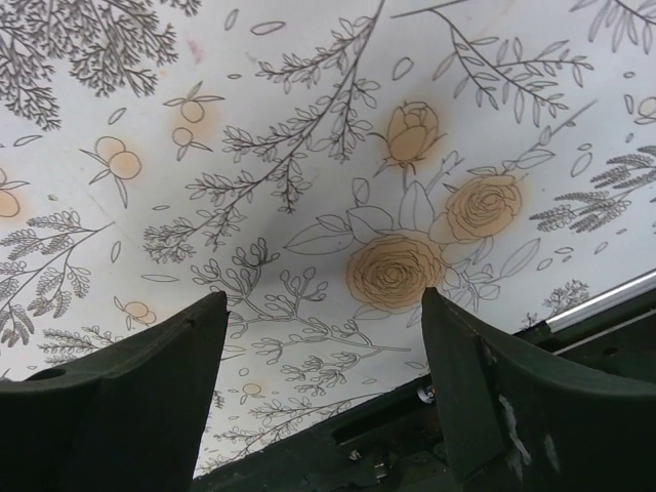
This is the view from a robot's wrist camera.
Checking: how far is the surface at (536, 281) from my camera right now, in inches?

6.4 in

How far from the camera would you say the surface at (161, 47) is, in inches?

4.3 in

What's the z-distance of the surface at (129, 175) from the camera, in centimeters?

13.2 cm

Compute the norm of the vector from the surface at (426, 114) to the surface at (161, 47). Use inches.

3.1 in

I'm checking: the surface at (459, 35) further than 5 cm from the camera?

yes

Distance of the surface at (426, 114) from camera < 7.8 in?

yes

